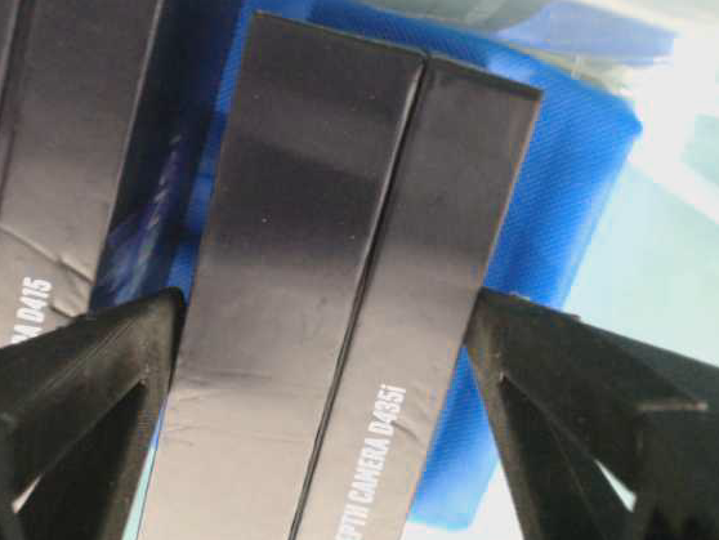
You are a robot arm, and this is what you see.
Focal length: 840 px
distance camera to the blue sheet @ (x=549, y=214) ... 232 millimetres
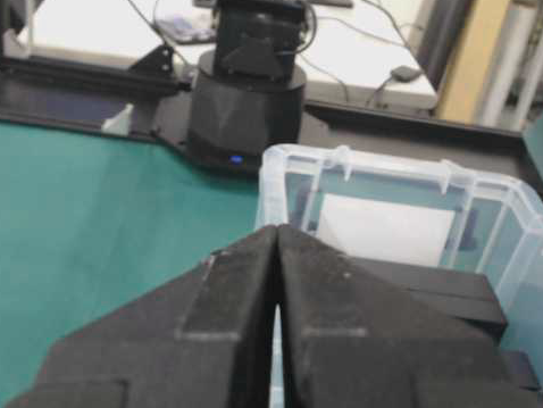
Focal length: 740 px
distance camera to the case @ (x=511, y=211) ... 497 millimetres
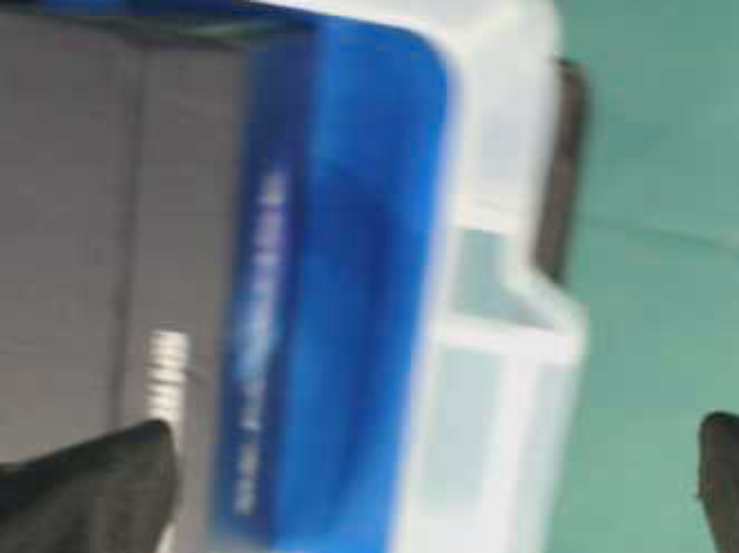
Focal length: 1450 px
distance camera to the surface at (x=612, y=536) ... 411 millimetres
